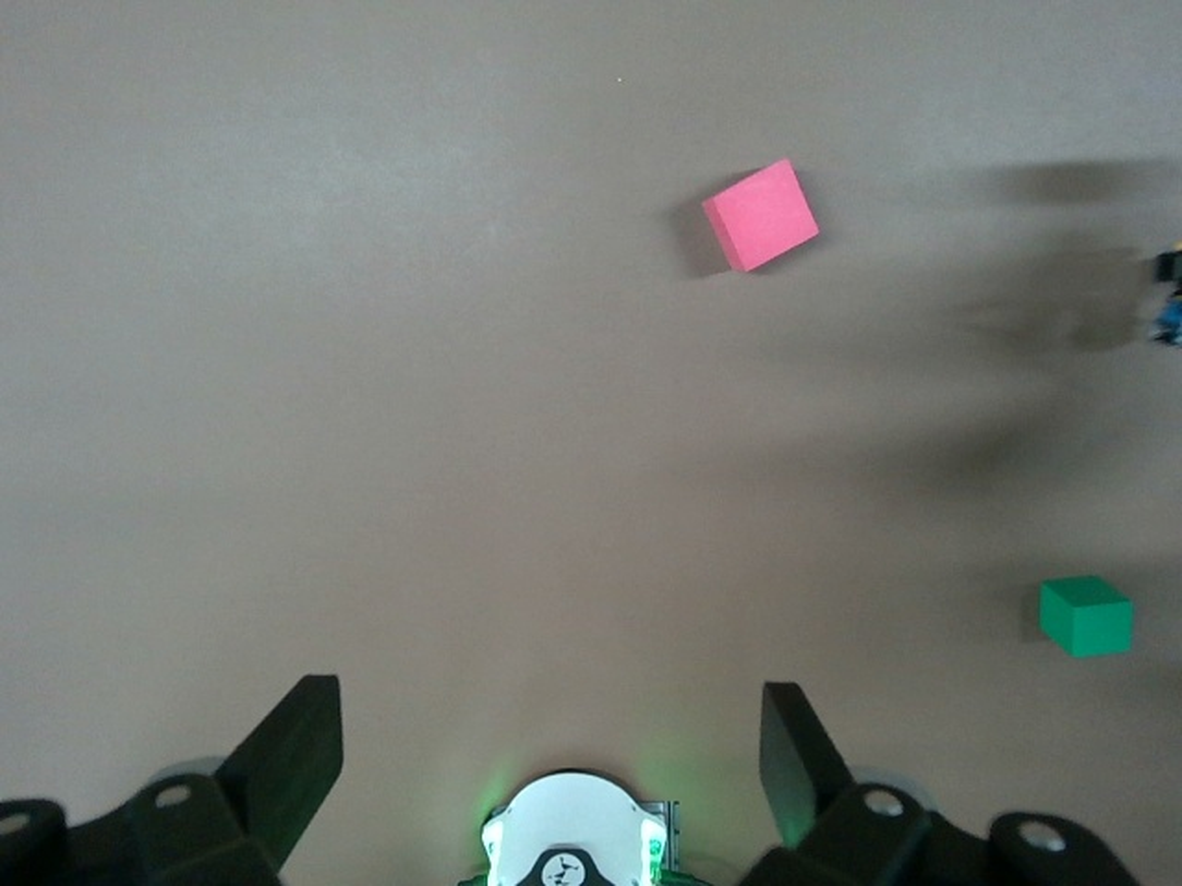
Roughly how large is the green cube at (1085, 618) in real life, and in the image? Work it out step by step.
Actual size ≈ 7.2 cm
Edge pixels: (1085, 576), (1085, 658)
Size in pixels = 658 - 576 = 82 px
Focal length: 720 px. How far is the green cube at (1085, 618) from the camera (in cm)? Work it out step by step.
Depth = focal length * actual size / size in pixels = 720 * 7.2 / 82 = 63.2 cm
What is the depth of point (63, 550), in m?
0.667
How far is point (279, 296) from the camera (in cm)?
59.8
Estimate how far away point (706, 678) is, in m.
0.687
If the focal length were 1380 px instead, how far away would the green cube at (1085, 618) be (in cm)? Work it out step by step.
Depth = focal length * actual size / size in pixels = 1380 * 7.2 / 82 = 121.2 cm
